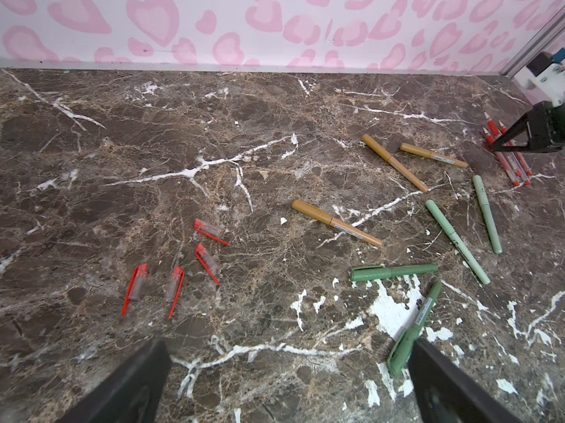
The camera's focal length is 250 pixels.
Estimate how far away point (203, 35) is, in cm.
44.0
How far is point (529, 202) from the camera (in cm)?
48.3
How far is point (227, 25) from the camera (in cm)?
43.7
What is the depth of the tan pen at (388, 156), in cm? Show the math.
Physical size ≈ 14.0 cm
Edges: (363, 135), (427, 191)
Size in the image = √((427 − 363)² + (191 − 135)²) = 85 px
Distance = focal length × physical size ÷ size in the image = 250 × 14.0 ÷ 85 = 41.2 cm
